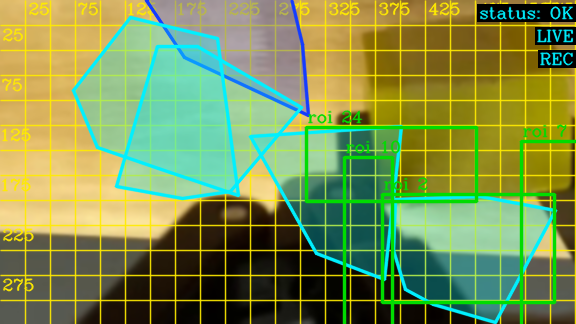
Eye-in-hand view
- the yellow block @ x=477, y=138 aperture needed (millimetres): 41
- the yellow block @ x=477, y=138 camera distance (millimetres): 144
